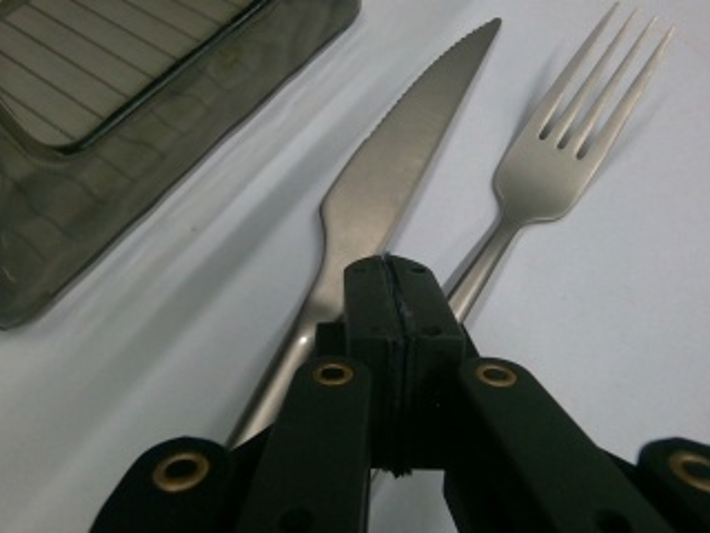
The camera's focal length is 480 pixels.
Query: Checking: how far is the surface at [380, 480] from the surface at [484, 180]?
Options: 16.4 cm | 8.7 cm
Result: 8.7 cm
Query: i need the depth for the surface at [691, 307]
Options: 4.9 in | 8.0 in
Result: 4.9 in
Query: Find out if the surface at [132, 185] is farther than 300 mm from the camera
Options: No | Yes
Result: No
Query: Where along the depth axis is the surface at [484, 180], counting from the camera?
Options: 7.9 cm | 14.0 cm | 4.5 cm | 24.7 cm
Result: 14.0 cm
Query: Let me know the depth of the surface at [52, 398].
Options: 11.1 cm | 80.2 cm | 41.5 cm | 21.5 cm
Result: 11.1 cm
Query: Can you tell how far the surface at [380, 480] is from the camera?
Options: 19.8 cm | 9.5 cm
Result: 9.5 cm
